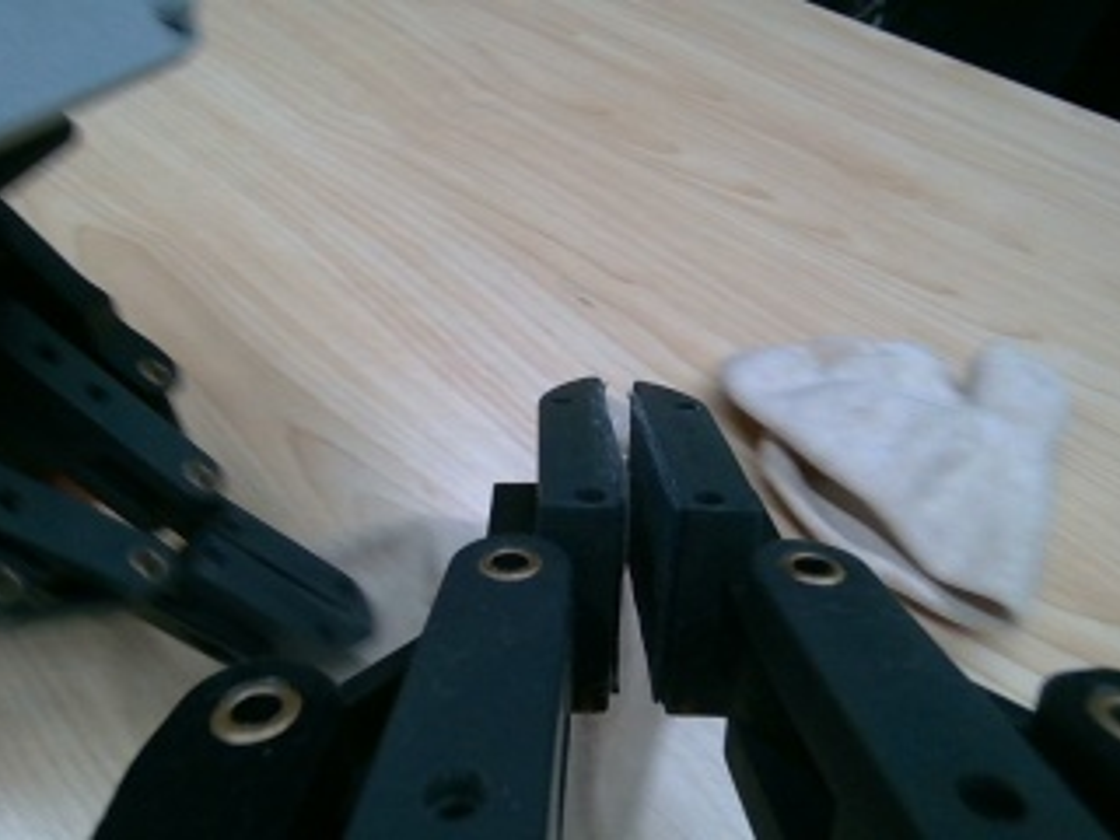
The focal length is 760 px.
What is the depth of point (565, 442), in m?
0.085
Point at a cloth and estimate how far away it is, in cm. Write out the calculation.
Position in the image: (904, 456)
Edge pixels: (768, 480), (1052, 488)
Apparent size = sqrt((1052 - 768)^2 + (488 - 480)^2) = 284 px
Actual size ≈ 7.3 cm
Depth = focal length * actual size / apparent size = 760 * 7.3 / 284 = 19.5 cm
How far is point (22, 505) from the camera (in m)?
0.119
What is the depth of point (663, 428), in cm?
8.7
